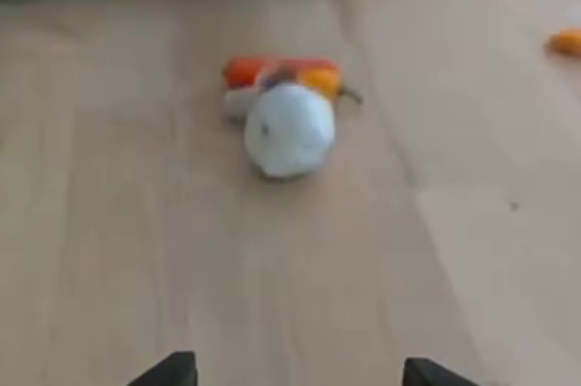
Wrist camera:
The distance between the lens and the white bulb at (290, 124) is 22.0 centimetres.
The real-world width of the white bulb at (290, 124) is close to 3.6 centimetres.
